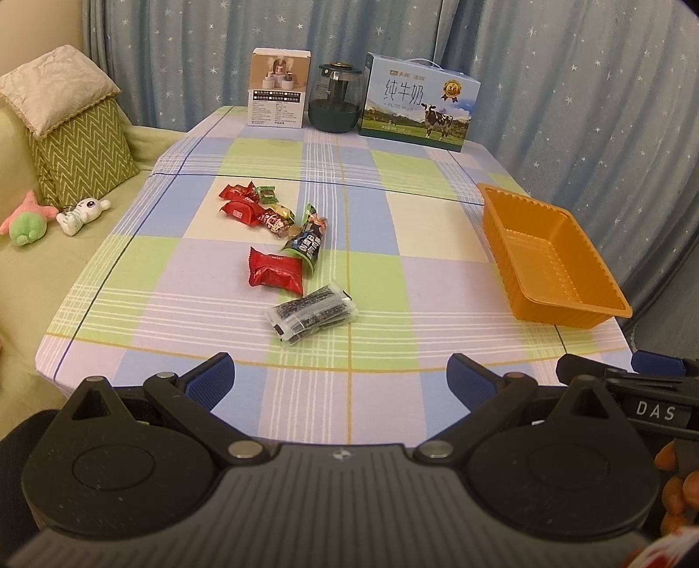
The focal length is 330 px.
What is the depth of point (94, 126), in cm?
86.4
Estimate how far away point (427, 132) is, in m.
0.75
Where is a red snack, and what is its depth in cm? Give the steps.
Location: (275, 271)
Edges: (249, 266), (302, 276)
Apparent size = sqrt((302 - 249)^2 + (276 - 266)^2) = 54 px
True size: about 6.0 cm
Distance from the camera = focal length * true size / apparent size = 330 * 6.0 / 54 = 36.7 cm
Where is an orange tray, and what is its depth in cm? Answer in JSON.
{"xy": [557, 281], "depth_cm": 46.2}
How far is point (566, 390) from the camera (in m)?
0.07
